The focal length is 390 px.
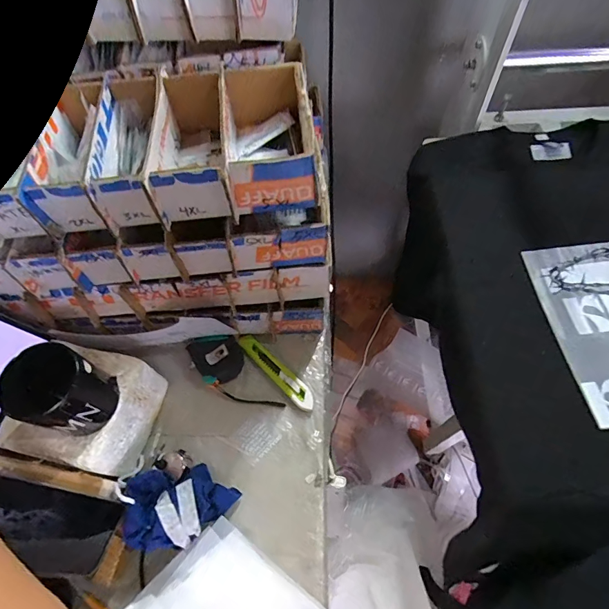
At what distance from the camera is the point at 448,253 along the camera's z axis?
0.547 meters

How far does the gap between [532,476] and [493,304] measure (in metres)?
0.209

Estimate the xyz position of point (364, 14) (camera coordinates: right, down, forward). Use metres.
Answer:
(0.129, -0.626, 0.843)

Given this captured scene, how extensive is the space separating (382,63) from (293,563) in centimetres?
104.2

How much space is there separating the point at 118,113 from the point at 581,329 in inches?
24.79

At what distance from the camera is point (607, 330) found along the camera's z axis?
48.7 centimetres

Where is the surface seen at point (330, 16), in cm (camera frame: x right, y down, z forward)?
(4.6, -51.6, 69.8)

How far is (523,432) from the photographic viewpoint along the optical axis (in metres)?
0.452

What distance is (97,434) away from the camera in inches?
18.61

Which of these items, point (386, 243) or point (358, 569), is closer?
point (358, 569)

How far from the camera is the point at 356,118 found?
1.137 m

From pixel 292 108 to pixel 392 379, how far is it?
3.037 feet

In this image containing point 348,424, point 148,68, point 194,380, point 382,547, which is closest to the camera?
point 148,68

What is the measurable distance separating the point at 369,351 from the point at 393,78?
2.885 feet

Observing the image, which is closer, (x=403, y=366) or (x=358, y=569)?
(x=358, y=569)

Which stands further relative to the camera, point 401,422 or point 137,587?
point 401,422

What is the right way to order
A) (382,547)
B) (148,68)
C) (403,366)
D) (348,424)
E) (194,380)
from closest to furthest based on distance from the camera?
(148,68) → (194,380) → (382,547) → (403,366) → (348,424)

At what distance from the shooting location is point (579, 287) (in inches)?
20.30

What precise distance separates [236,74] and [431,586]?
785mm

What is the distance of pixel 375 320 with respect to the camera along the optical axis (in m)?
1.523

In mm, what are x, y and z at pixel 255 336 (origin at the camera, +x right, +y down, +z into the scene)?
(-83, 55, 662)

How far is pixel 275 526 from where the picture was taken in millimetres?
522

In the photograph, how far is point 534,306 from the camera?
1.668 feet
